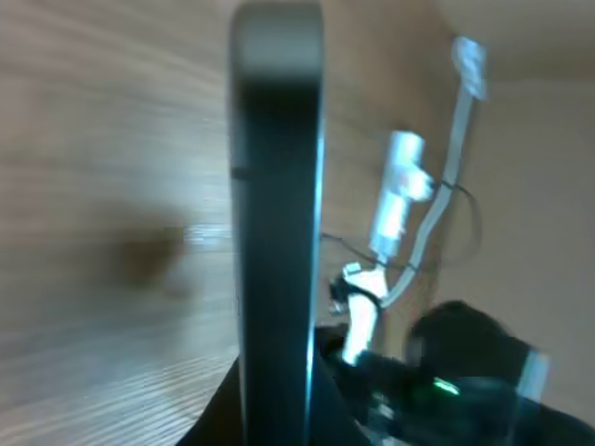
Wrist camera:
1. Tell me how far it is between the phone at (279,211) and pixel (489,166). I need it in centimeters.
101cm
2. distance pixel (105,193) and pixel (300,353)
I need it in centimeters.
28cm
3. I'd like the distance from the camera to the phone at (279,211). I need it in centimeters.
5cm
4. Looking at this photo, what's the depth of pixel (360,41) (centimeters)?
52cm
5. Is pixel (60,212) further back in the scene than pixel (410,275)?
No
